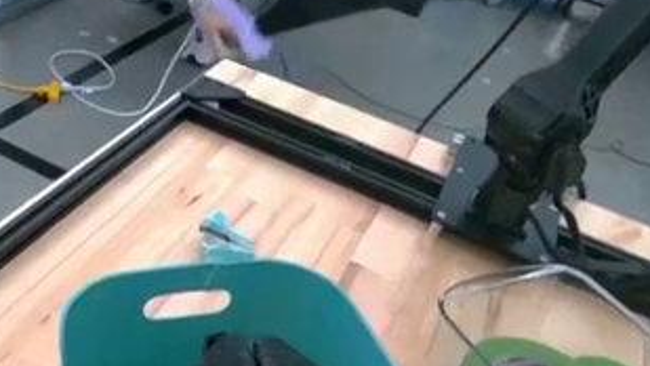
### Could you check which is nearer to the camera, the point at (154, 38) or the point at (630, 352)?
The point at (630, 352), by the look of it.

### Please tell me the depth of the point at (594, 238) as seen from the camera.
Roughly 0.80 m from the viewpoint.

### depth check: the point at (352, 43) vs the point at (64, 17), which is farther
Looks like the point at (352, 43).

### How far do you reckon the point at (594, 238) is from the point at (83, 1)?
Best guess: 2.87 m.

